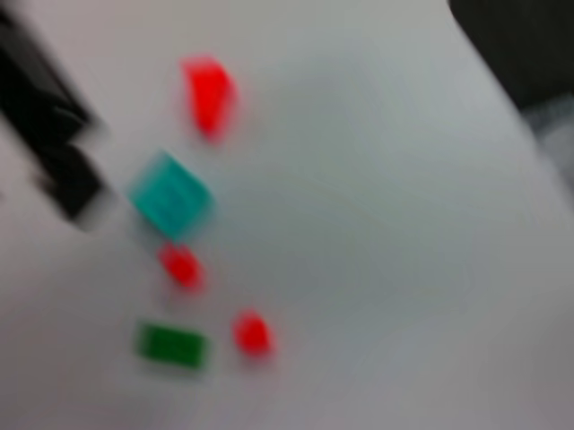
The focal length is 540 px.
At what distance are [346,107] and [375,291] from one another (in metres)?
0.101

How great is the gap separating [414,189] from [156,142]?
14.1cm

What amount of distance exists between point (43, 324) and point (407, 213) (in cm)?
19.2

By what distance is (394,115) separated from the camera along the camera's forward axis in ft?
0.968

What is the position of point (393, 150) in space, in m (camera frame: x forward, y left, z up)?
(0.290, -0.059, 0.036)

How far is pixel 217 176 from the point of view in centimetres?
29.3

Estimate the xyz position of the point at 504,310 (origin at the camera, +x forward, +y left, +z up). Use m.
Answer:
(0.262, -0.106, -0.044)

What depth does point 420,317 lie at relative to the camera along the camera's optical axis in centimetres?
26.4

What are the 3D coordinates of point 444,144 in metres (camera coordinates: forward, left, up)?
(0.288, -0.086, 0.039)

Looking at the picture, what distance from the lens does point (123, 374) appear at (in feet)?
0.877

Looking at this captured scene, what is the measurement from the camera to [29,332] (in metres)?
0.277

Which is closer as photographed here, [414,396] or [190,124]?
[414,396]

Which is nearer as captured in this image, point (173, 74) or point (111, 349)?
point (111, 349)

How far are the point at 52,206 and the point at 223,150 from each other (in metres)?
0.096

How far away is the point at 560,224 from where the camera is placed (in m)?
0.272

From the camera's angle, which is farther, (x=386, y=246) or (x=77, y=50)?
(x=77, y=50)

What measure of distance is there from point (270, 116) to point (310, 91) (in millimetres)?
26

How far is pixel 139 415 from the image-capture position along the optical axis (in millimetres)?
261

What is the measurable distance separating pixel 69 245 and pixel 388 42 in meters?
0.205

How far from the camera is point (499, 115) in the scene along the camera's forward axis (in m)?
0.290

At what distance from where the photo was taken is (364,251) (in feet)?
0.905
